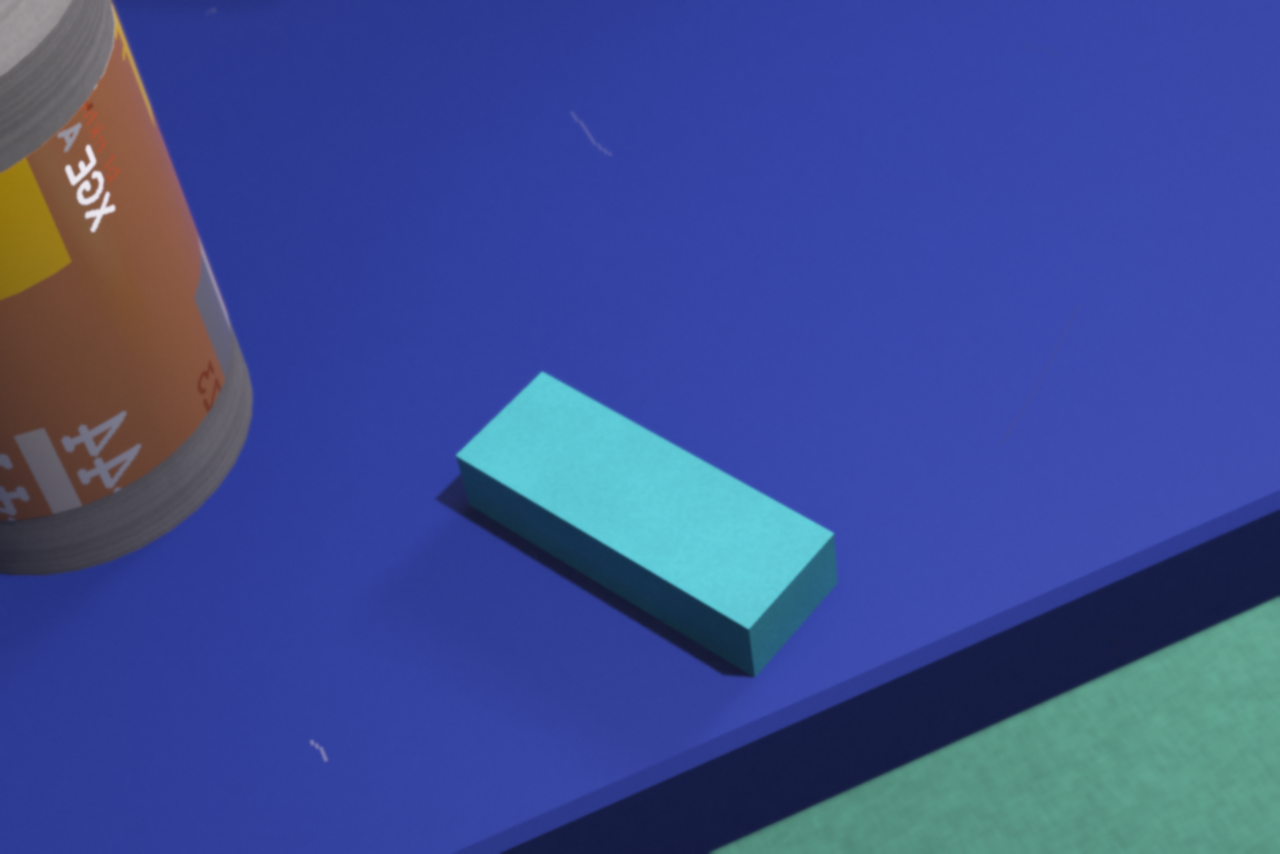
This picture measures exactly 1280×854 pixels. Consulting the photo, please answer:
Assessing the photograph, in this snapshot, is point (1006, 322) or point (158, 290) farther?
point (1006, 322)

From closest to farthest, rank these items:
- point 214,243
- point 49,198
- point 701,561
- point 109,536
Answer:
point 49,198 → point 701,561 → point 109,536 → point 214,243

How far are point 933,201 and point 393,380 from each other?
10.2cm

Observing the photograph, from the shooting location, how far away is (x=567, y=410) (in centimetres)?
35.5

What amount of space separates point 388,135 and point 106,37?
11.1 cm

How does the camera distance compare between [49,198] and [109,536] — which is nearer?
[49,198]

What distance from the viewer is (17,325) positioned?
32.0 centimetres

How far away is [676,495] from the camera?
0.341 meters

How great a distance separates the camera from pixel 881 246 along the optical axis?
1.276ft

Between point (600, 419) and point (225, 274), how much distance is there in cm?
8.9

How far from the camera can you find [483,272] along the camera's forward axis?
396 mm

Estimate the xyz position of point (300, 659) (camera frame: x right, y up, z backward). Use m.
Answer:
(-0.053, -0.036, -0.345)

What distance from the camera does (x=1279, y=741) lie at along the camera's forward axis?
1.273 metres

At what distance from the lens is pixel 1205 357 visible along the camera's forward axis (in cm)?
36.4

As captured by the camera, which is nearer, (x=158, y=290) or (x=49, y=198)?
(x=49, y=198)

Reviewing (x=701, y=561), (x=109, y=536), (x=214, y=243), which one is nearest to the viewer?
(x=701, y=561)

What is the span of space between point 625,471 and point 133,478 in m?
0.079

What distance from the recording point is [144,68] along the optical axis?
0.443 metres

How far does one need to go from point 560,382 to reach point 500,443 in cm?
1.5

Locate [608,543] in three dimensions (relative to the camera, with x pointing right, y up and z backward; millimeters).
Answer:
(-5, -18, -337)

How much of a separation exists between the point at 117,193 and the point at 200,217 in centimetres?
9.1

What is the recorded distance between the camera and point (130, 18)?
0.454 metres

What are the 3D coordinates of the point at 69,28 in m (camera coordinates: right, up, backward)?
(-0.079, 0.055, -0.303)
